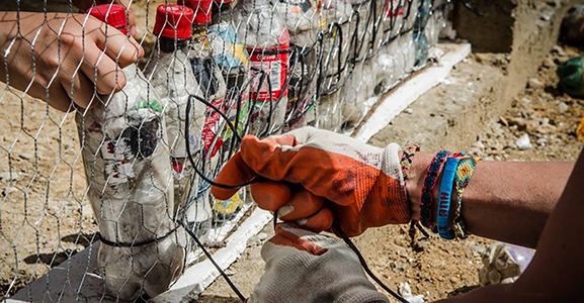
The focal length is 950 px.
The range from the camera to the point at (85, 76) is 671 mm.
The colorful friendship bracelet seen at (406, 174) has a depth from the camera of 727 mm.
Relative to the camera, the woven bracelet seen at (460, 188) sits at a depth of 708 mm.
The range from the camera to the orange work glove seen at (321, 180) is 710 mm.
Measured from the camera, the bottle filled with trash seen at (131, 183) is 729 mm away.
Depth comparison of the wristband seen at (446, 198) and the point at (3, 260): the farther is the point at (3, 260).
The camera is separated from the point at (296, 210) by 710 mm.
